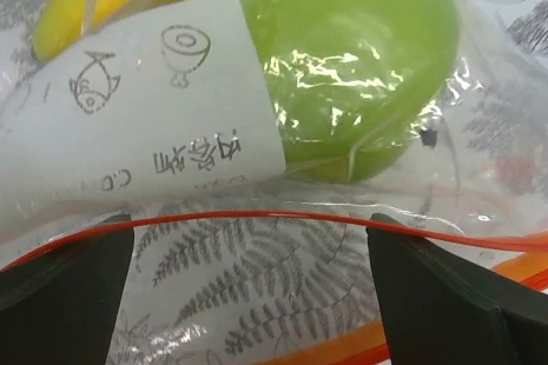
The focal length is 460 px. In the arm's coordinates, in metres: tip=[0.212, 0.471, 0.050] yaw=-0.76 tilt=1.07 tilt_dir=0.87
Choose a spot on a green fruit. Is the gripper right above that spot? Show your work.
Green fruit: pixel (352, 21)
Going straight down, the gripper lands at: (258, 233)
Gap right in the picture ≈ 0.033 m
Gap up in the picture ≈ 0.057 m
Picture right, in the arm's axes = (cos(yaw), sin(yaw)) = (cos(-0.76), sin(-0.76)) = (0.725, -0.689)
Picture up, in the arm's axes = (-sin(yaw), cos(yaw)) = (0.689, 0.725)
Move = gap right * picture right + gap up * picture up = 0.033 * (0.725, -0.689) + 0.057 * (0.689, 0.725) = (0.063, 0.019) m
Target = tip + move = (0.212, 0.471) + (0.063, 0.019) = (0.275, 0.490) m
Distance to move = sqrt(0.063^2 + 0.019^2) = 0.066 m
Lined up (within 0.02 m)? 0.066 >= 0.02, so no
